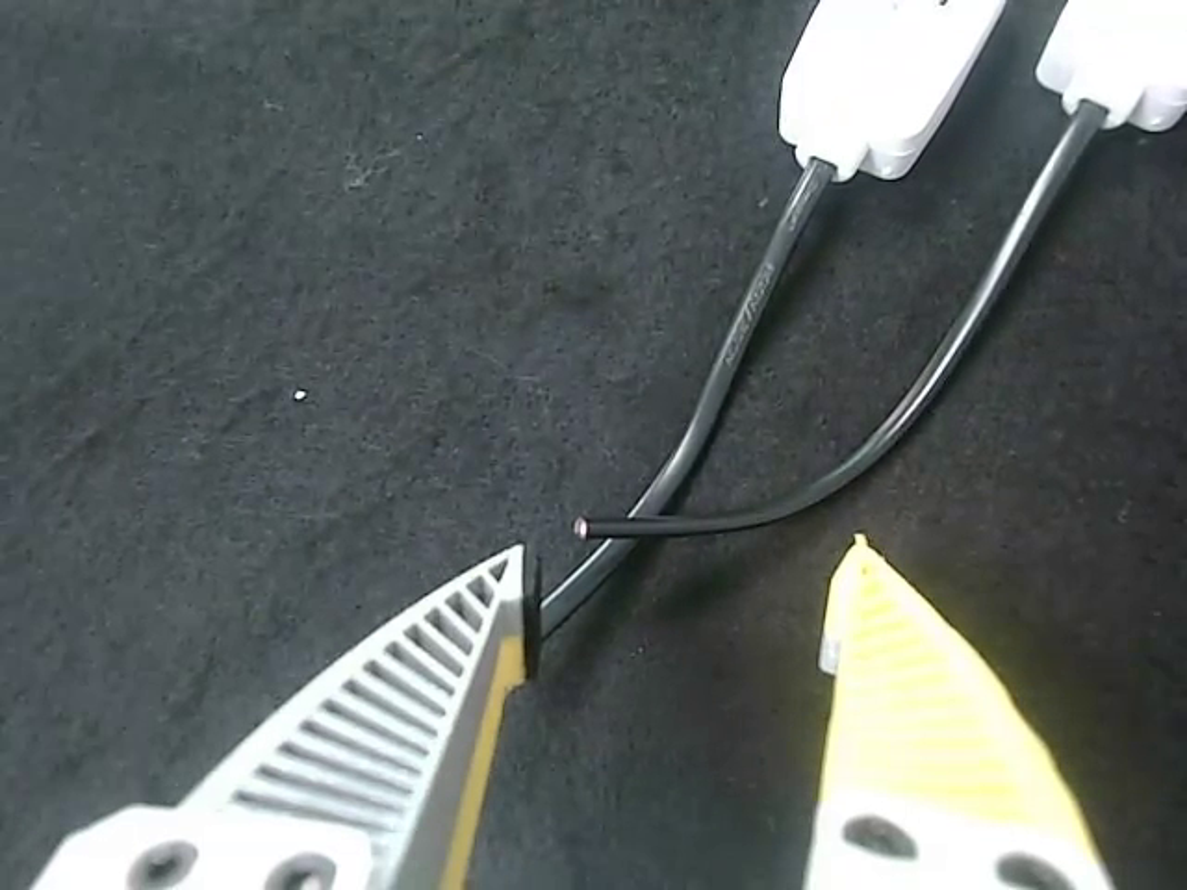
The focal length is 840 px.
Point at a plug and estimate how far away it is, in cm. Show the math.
Pixel: (880, 69)
Endpoints: (805, 33), (949, 105)
Size in the image = √((949 − 805)² + (105 − 33)²) = 161 px
Physical size ≈ 3.0 cm
Depth = focal length × physical size / size in the image = 840 × 3.0 / 161 = 15.7 cm
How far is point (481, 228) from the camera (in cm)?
17.9
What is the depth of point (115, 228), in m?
0.194
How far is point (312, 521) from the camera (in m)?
0.169
